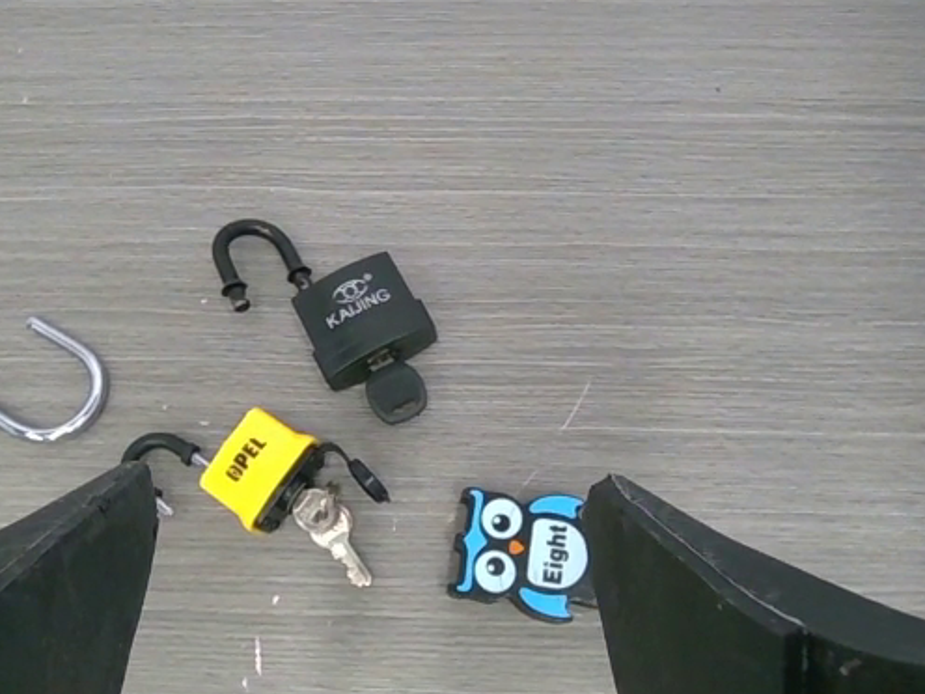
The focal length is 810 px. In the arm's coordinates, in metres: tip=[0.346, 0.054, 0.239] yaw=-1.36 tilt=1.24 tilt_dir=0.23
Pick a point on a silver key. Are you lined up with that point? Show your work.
Silver key: pixel (323, 517)
Spot straight below the gripper: (405, 615)
Gap right in the image: about -0.035 m
Gap up in the image: about 0.040 m
Image right, in the arm's axes = (cos(yaw), sin(yaw)) = (cos(-1.36), sin(-1.36)) = (0.209, -0.978)
Image up, in the arm's axes = (-sin(yaw), cos(yaw)) = (0.978, 0.209)
Move = gap right * image right + gap up * image up = -0.035 * (0.209, -0.978) + 0.040 * (0.978, 0.209) = (0.032, 0.043) m
Target = tip + move = (0.346, 0.054) + (0.032, 0.043) = (0.378, 0.097) m
Distance to move = sqrt(0.032^2 + 0.043^2) = 0.054 m
Lined up (within 0.02 m)? 0.054 >= 0.02, so no
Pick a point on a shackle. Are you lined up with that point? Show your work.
Shackle: pixel (245, 228)
Spot straight below the gripper: (405, 615)
Gap right in the image: about -0.079 m
Gap up in the image: about 0.187 m
Image right, in the arm's axes = (cos(yaw), sin(yaw)) = (cos(-1.36), sin(-1.36)) = (0.209, -0.978)
Image up, in the arm's axes = (-sin(yaw), cos(yaw)) = (0.978, 0.209)
Move = gap right * image right + gap up * image up = -0.079 * (0.209, -0.978) + 0.187 * (0.978, 0.209) = (0.166, 0.116) m
Target = tip + move = (0.346, 0.054) + (0.166, 0.116) = (0.512, 0.170) m
Distance to move = sqrt(0.166^2 + 0.116^2) = 0.203 m
Lined up (within 0.02 m)? 0.203 >= 0.02, so no
